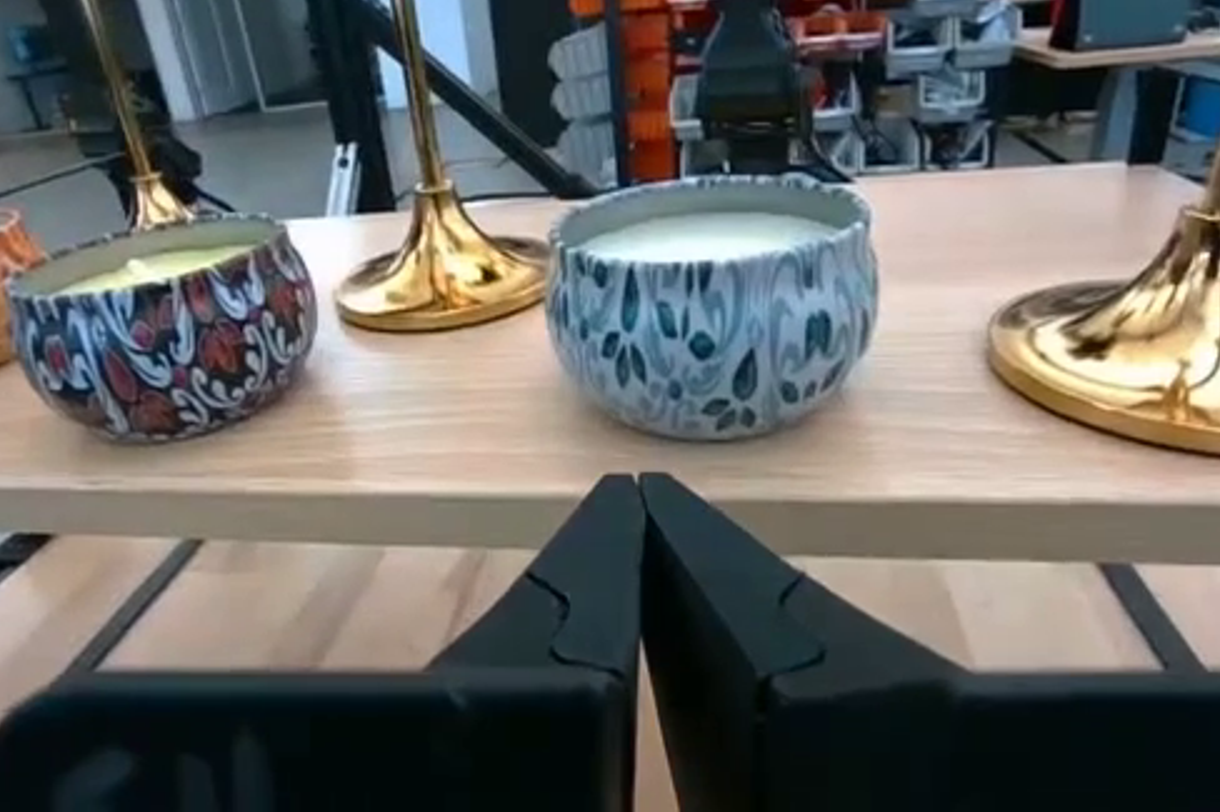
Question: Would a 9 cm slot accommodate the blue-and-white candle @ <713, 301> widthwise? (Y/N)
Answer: Y

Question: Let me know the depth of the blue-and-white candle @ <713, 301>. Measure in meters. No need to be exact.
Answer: 0.13

